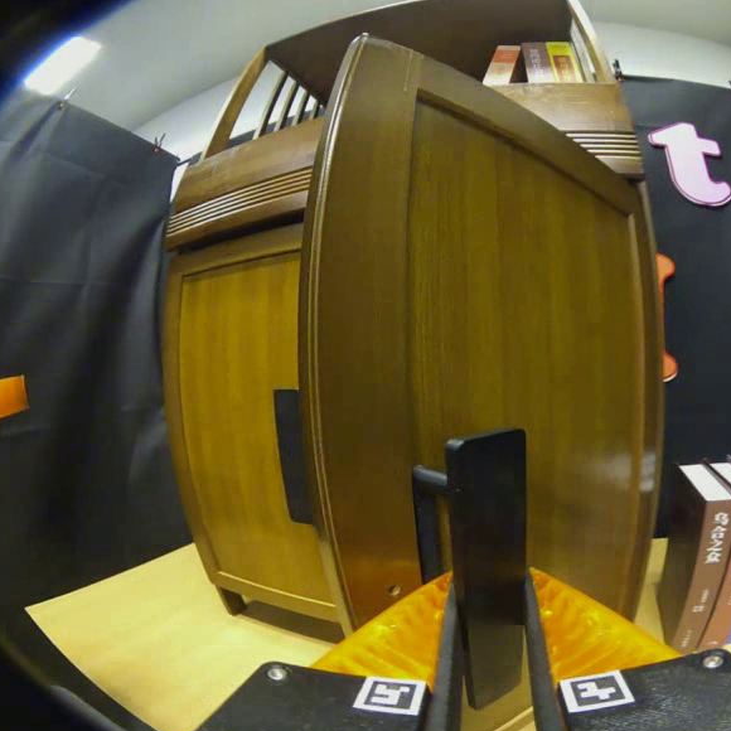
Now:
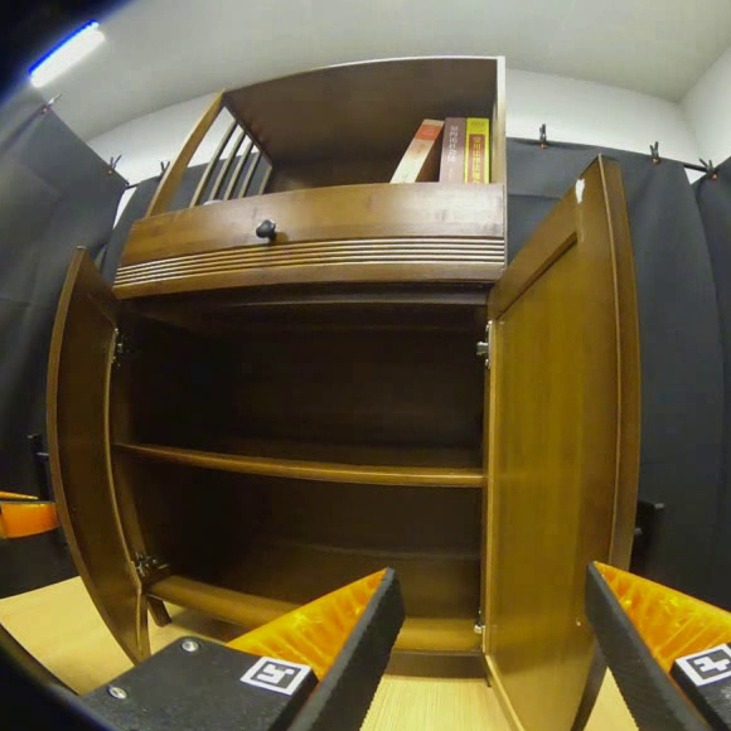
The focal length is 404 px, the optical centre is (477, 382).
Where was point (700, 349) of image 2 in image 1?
out of view
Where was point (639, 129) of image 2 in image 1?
[708, 67]
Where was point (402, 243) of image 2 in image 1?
hidden
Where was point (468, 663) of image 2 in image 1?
hidden
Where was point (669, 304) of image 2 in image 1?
out of view
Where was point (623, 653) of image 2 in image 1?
on the gripper
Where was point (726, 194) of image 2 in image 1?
out of view
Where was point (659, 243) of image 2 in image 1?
out of view
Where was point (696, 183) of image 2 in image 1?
out of view
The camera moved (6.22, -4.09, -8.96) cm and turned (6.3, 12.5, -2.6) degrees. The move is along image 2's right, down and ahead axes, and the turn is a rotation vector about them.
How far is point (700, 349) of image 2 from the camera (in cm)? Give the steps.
Match in image 1: out of view, so can't triangulate
Estimated depth ≈ 96.8 cm
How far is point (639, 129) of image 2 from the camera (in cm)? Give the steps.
Match in image 1: (708, 67)
Lens distortion: too large to triangulate
Estimated depth ≈ 171.5 cm
